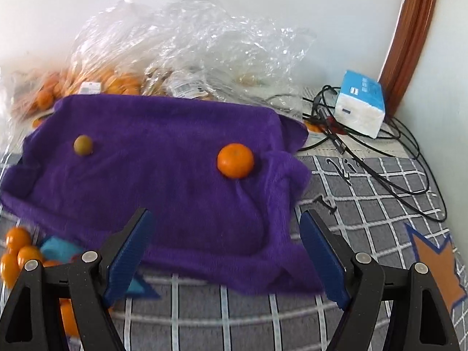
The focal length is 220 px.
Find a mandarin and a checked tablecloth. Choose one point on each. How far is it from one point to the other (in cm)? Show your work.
Mandarin: pixel (234, 160), depth ≈ 23.4 cm
Checked tablecloth: pixel (348, 195), depth ≈ 24.1 cm
Offset in the image plane ≈ 14.7 cm
Depth offset = 24.1 - 23.4 = 0.7 cm
Total distance = √(offset in the image plane² + depth offset²) = √(14.7² + 0.7²) = 14.7 cm
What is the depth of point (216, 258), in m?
0.156
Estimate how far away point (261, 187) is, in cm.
24.0
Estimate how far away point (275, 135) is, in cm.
26.2
